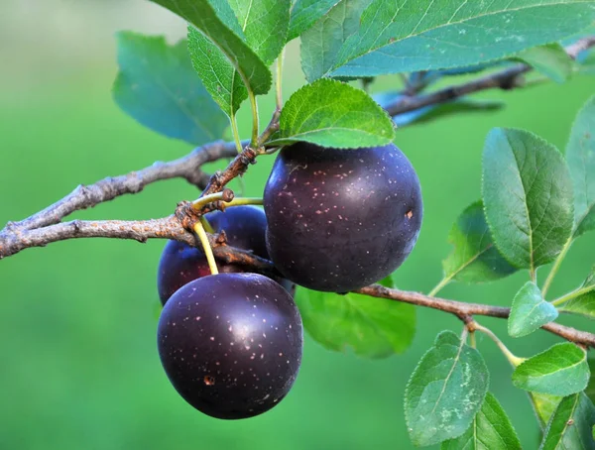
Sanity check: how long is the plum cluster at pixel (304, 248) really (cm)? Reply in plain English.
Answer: around 7.1 cm
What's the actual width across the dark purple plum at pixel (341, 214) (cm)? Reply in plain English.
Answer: The dark purple plum at pixel (341, 214): about 3.5 cm.
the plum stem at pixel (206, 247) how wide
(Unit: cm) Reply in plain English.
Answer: Probably around 0.2 cm.
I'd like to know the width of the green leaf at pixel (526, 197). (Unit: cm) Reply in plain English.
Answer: I'd say 2.2 cm.
